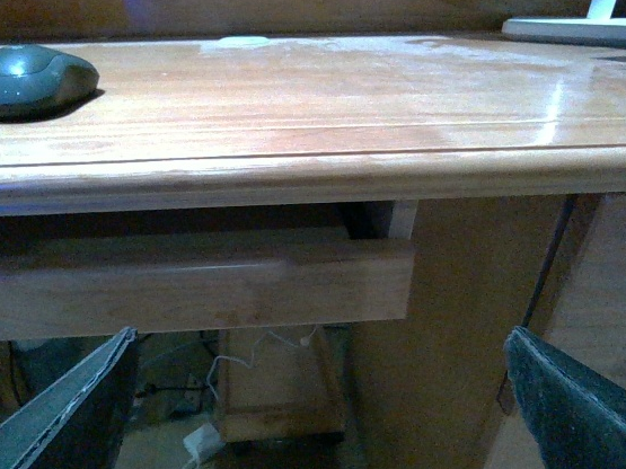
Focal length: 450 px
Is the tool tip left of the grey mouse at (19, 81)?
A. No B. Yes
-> A.
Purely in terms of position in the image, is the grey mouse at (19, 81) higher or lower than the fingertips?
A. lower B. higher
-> B.
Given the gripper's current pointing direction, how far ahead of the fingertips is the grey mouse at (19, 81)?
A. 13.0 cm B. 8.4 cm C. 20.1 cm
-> C.
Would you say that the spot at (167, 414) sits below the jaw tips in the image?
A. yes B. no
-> A.
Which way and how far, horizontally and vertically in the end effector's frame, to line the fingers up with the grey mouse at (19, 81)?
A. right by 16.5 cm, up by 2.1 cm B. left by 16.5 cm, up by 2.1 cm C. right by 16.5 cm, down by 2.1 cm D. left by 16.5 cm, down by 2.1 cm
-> B.
